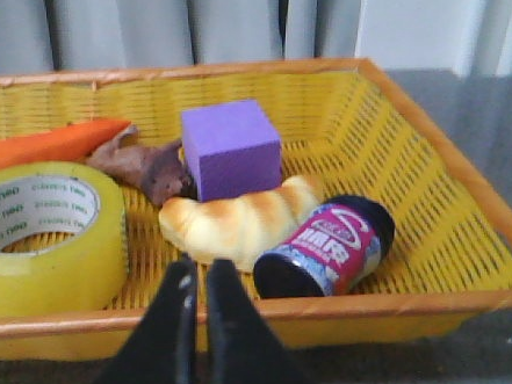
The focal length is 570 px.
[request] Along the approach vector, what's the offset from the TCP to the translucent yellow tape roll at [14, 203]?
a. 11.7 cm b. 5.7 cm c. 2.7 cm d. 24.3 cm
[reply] d. 24.3 cm
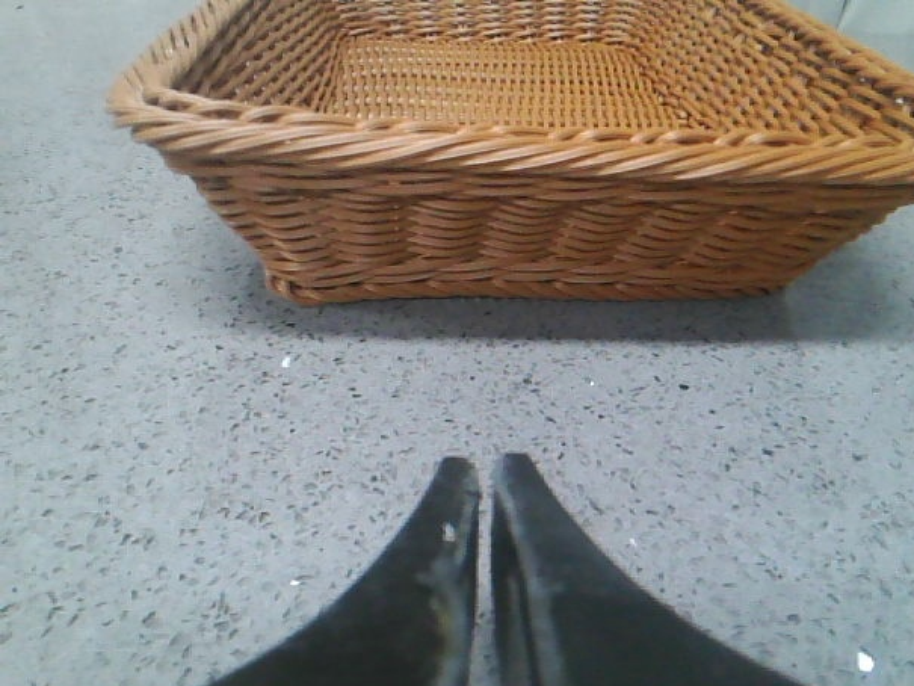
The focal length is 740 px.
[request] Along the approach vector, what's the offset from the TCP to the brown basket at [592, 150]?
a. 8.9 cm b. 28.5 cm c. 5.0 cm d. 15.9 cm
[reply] a. 8.9 cm
